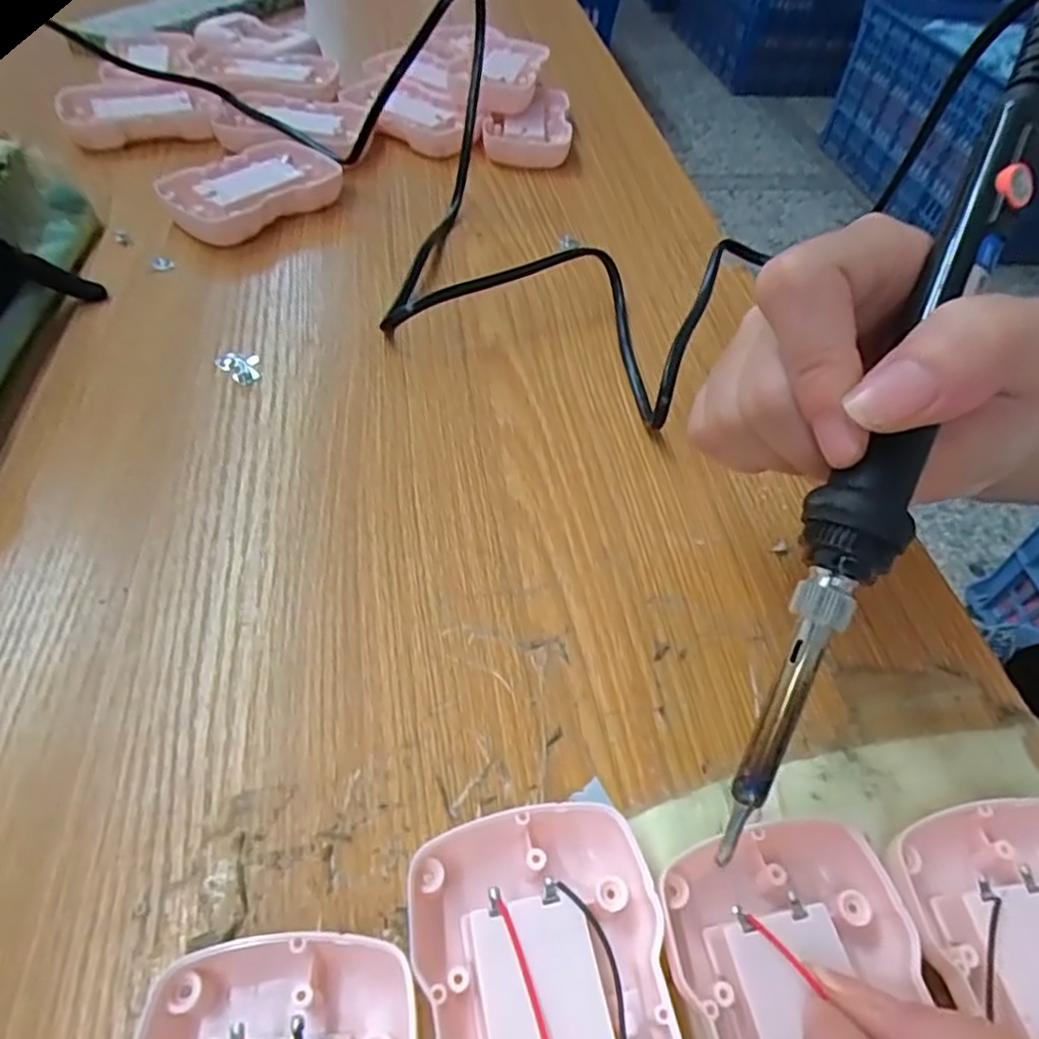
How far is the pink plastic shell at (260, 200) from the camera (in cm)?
36.5
